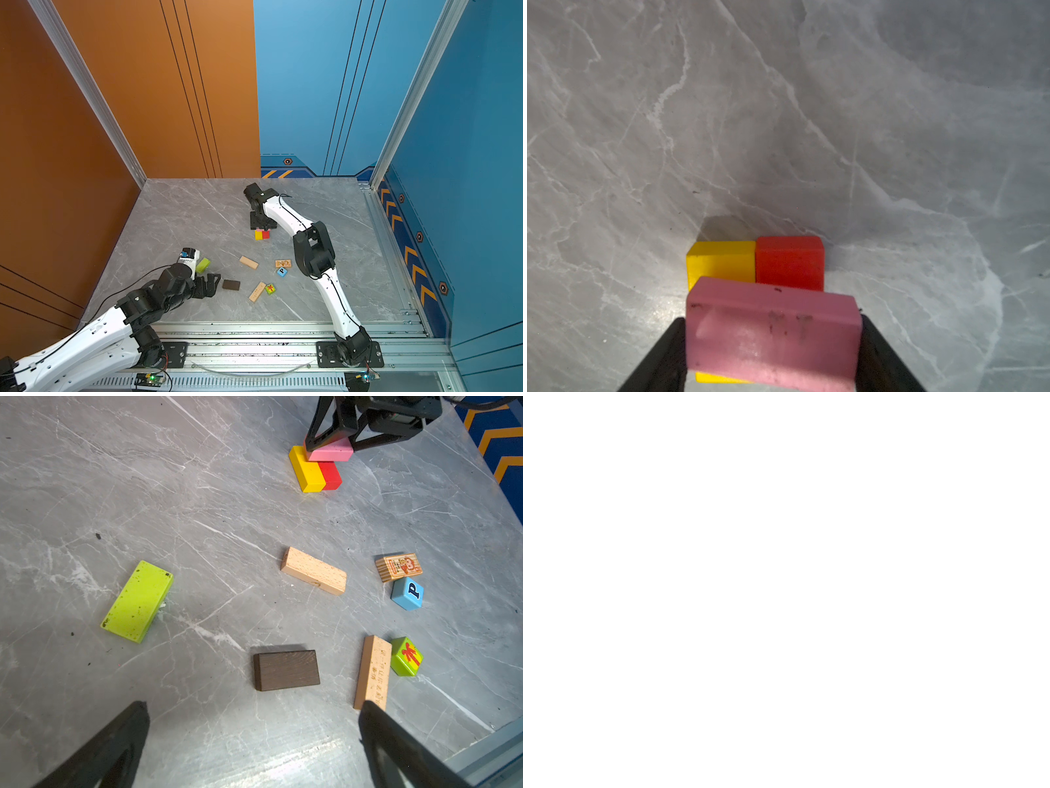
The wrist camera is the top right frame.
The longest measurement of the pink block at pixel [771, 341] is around 6 cm.
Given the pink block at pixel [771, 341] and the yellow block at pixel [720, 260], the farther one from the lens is the yellow block.
